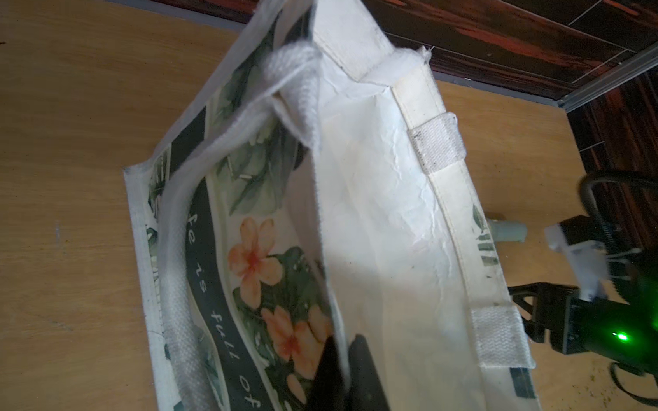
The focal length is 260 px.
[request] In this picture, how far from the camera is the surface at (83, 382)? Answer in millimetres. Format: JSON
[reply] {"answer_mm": 263}
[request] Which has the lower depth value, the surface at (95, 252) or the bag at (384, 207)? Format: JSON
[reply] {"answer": "bag at (384, 207)"}
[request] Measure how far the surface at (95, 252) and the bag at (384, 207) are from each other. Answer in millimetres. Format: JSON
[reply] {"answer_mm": 310}
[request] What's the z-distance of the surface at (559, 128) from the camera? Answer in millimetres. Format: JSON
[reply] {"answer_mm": 682}
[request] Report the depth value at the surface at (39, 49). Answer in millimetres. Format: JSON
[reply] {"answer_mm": 326}
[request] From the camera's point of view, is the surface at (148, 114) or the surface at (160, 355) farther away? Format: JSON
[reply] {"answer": "surface at (148, 114)"}
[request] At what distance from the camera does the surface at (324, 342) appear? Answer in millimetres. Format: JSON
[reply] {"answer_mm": 82}
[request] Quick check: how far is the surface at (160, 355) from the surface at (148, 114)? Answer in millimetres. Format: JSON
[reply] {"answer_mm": 271}
